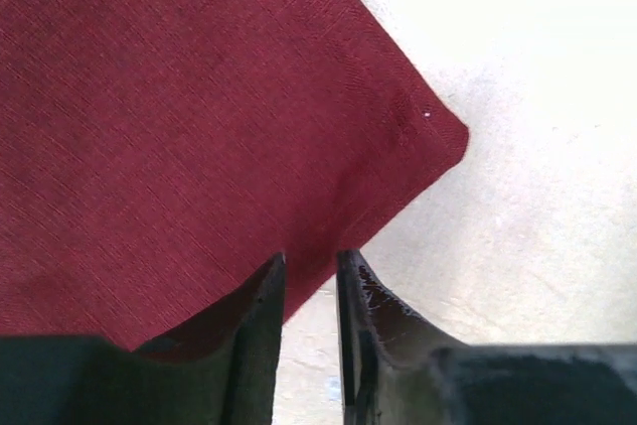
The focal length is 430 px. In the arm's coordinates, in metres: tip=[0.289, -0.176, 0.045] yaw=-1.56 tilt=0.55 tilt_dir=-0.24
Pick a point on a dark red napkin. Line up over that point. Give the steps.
Dark red napkin: pixel (177, 120)
Where the gripper would land: (309, 227)
Offset right in the image ≈ -0.047 m
Offset up in the image ≈ 0.045 m
Image right, in the arm's axes = (cos(yaw), sin(yaw)) = (cos(-1.56), sin(-1.56)) = (0.011, -1.000)
Image up, in the arm's axes = (-sin(yaw), cos(yaw)) = (1.000, 0.011)
Move = offset right * image right + offset up * image up = -0.047 * (0.011, -1.000) + 0.045 * (1.000, 0.011) = (0.044, 0.047) m
New position = tip + move = (0.289, -0.176) + (0.044, 0.047) = (0.333, -0.129) m
Distance to move = sqrt(0.044^2 + 0.047^2) = 0.064 m
Already lined up (within 0.02 m)? 0.064 >= 0.02, so no
